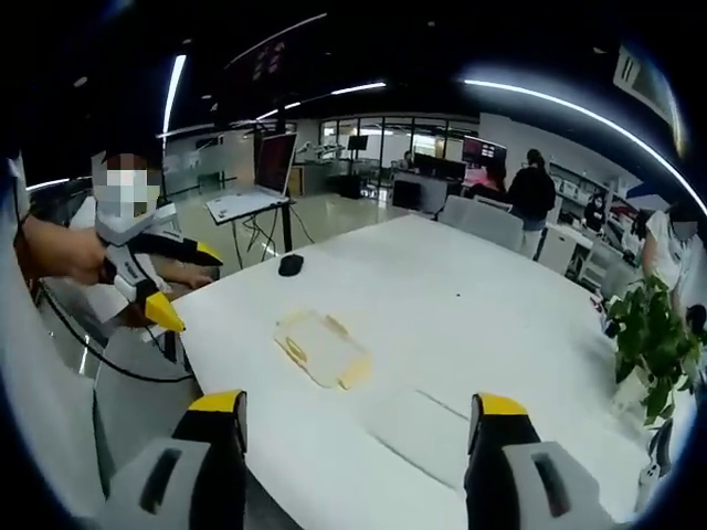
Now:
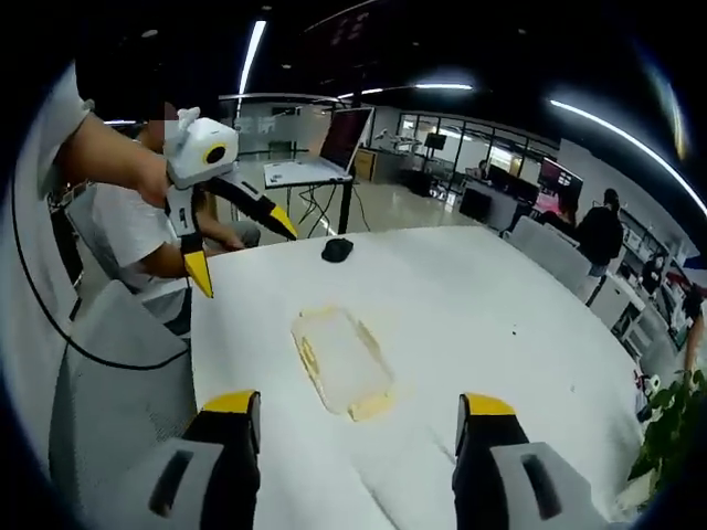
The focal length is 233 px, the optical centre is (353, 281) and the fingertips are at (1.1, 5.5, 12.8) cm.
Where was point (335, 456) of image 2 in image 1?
[339, 419]
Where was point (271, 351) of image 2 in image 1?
[261, 357]
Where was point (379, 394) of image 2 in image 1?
[358, 366]
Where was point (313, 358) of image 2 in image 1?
[299, 350]
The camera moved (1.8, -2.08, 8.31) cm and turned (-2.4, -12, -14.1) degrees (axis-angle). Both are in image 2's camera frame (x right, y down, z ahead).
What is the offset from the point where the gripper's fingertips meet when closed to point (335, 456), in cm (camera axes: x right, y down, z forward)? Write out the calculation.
In image 1: (339, 419)
Lens distortion: too large to triangulate
Estimated depth ≈ 21.3 cm
Right of the camera ≈ -2.1 cm
Down from the camera ≈ 20.2 cm
Offset = (right, down, depth) - fingertips = (-2.1, 20.2, 21.3) - (1.1, 5.5, 12.8) = (-3.2, 14.7, 8.5) cm
Would the fingertips close on that exact spot? no
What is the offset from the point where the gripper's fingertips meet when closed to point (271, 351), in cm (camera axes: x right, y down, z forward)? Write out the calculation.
In image 1: (261, 357)
Lens distortion: too large to triangulate
Estimated depth ≈ 32.2 cm
Right of the camera ≈ -12.3 cm
Down from the camera ≈ 10.5 cm
Offset = (right, down, depth) - fingertips = (-12.3, 10.5, 32.2) - (1.1, 5.5, 12.8) = (-13.4, 5.0, 19.4) cm
Would the fingertips close on that exact spot? no
